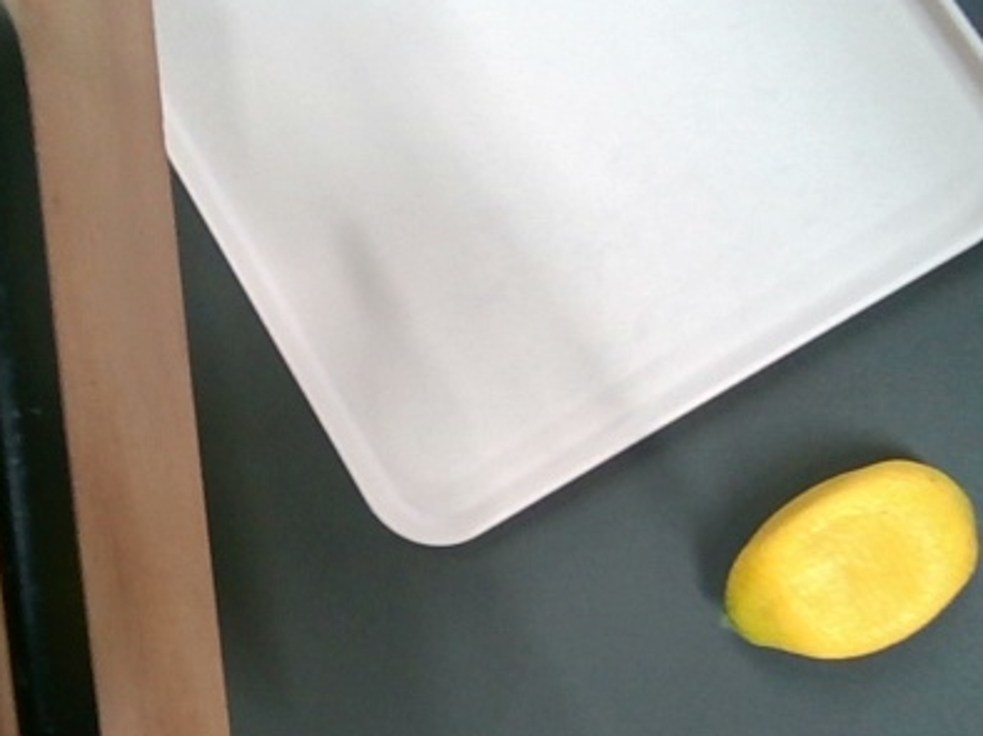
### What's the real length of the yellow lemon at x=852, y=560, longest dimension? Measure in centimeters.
8.4 centimeters

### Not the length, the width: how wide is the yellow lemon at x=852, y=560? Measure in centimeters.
5.7 centimeters

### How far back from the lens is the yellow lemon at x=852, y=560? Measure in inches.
12.0 inches

